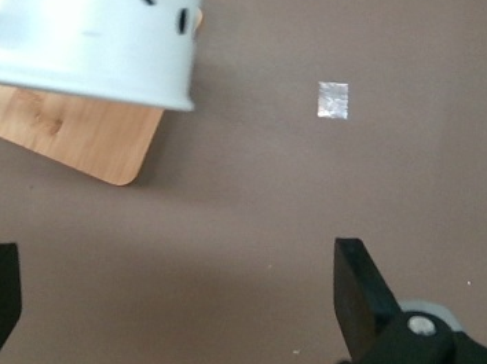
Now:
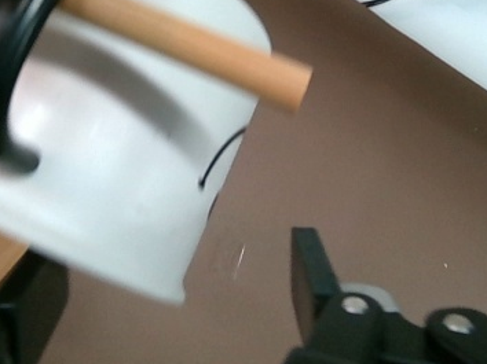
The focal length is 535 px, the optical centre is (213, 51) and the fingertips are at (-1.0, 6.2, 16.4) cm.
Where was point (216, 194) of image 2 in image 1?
[182, 10]
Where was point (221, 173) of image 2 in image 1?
out of view
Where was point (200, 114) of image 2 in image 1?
out of view
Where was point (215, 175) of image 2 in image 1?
out of view
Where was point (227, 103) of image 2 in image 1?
out of view
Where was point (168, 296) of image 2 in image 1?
[167, 103]
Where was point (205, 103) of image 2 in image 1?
out of view
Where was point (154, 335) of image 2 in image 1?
[286, 182]
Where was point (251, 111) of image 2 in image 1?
out of view
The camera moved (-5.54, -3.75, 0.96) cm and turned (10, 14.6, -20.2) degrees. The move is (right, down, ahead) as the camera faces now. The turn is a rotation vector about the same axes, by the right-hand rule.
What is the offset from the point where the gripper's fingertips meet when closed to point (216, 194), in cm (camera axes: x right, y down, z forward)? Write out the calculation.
Match in image 1: (182, 10)
Lens distortion: small
Without the rotation = (182, 10) rotated by (-10, -14.6, 20.2) degrees = (43, 69)
Parallax in x = 43 - 216 = -173 px
Pixels from centre = 43 - 213 = -170 px
Depth = (focal length * move right - pixels from centre * move ahead) / parallax = (535 * (-5.54) - (-170) * 0.96) / (-173) = (-2963.9 - (-163.2)) / (-173) = -2800.7 / (-173) = 16.2 cm
Right of the camera = (x - centre x) * depth / focal length = (216 - 213) * 16.2 / 535 = 0.1 cm
Down from the camera = (y - centre y) * depth / focal length = (194 - 51) * 16.2 / 535 = 4.3 cm
From the fingertips = (right, down, depth) - fingertips = (0.1, 4.3, 16.2) - (-1.0, 6.2, 16.4) = (1.1, -1.9, -0.2) cm
Is that point where the fingertips would close? no
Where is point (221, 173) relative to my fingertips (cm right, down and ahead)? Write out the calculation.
Match in image 1: out of view, so can't triangulate
Estimated depth ~ 15.9 cm
Right of the camera = (x - centre x) * depth / focal length = (221 - 213) * 15.9 / 535 = 0.2 cm
Down from the camera = (y - centre y) * depth / focal length = (173 - 51) * 15.9 / 535 = 3.6 cm
From the fingertips = (right, down, depth) - fingertips = (0.2, 3.6, 15.9) - (-1.0, 6.2, 16.4) = (1.2, -2.6, -0.5) cm
Is that point where the fingertips would close? no
